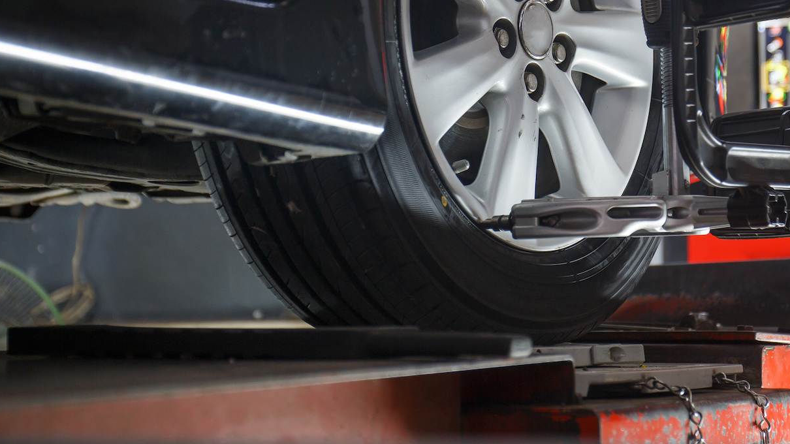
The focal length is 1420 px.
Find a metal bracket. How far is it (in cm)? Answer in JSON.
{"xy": [614, 217], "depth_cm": 132.1}
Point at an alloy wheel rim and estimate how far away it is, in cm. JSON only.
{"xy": [491, 1], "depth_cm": 142.2}
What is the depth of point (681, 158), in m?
1.35
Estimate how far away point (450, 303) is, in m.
1.29
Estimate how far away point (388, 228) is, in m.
1.26
